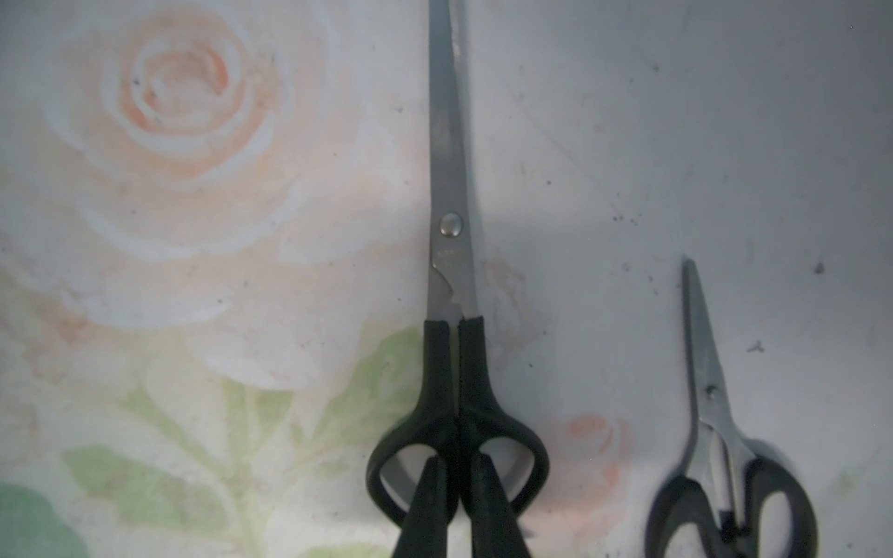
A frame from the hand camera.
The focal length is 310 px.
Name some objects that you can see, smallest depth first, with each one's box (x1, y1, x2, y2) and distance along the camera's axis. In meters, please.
- black handled scissors: [366, 0, 549, 558]; 0.094 m
- black handled scissors: [645, 259, 818, 558]; 0.104 m

